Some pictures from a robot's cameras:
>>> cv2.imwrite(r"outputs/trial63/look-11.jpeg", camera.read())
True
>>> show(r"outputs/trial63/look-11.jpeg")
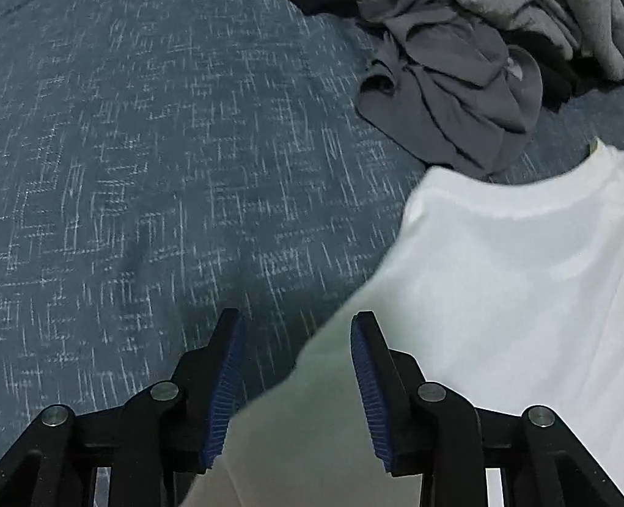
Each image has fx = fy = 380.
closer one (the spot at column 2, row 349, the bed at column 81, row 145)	spot at column 2, row 349
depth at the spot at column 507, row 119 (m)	0.200
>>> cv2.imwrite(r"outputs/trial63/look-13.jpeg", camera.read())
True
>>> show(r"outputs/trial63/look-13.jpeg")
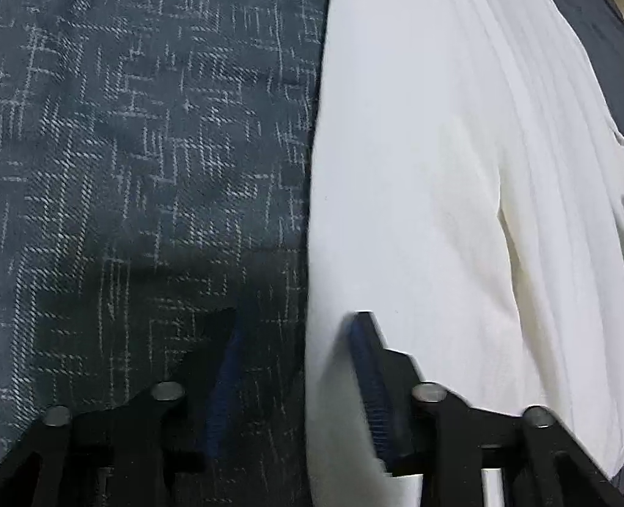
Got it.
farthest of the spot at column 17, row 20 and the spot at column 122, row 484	spot at column 17, row 20
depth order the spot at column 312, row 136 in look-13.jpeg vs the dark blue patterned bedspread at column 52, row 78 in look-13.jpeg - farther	spot at column 312, row 136 in look-13.jpeg
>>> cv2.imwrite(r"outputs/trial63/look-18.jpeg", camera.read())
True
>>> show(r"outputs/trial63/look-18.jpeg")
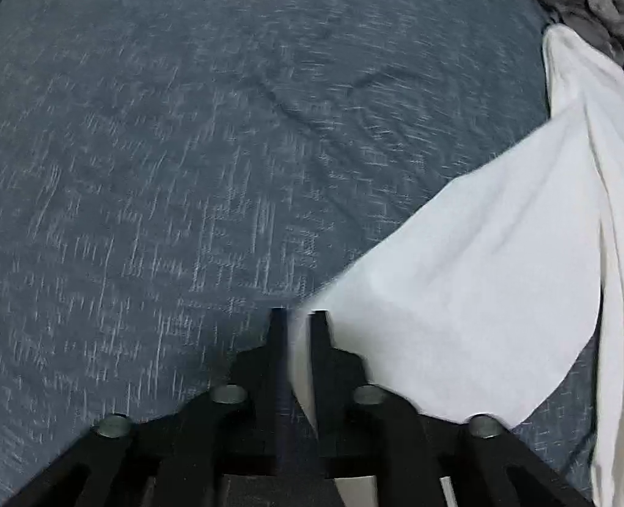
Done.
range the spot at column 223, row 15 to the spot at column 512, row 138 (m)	0.222
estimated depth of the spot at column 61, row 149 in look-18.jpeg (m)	0.170
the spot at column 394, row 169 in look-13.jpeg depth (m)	0.116
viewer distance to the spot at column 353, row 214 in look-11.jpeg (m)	0.162
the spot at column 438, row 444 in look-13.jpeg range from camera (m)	0.055
